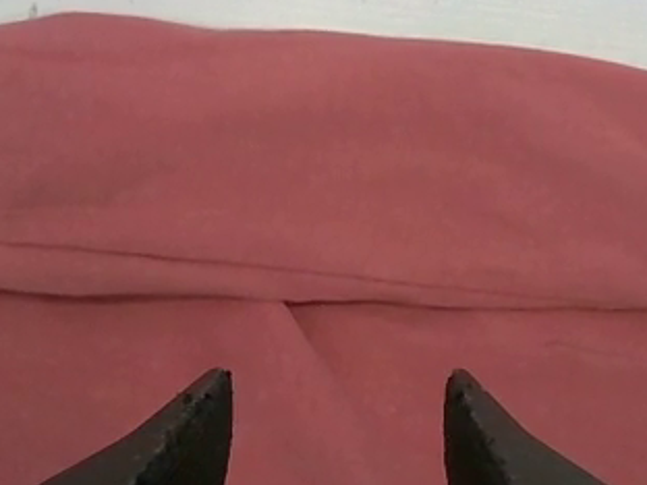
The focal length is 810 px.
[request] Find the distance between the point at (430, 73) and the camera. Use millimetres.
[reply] 306 mm
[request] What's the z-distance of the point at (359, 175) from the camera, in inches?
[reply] 11.6 in
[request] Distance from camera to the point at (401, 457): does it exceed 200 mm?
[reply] yes
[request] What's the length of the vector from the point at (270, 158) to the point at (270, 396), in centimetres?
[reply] 8.4 cm
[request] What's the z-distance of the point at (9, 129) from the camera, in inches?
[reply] 10.4 in
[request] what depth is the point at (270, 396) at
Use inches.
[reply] 11.1 in
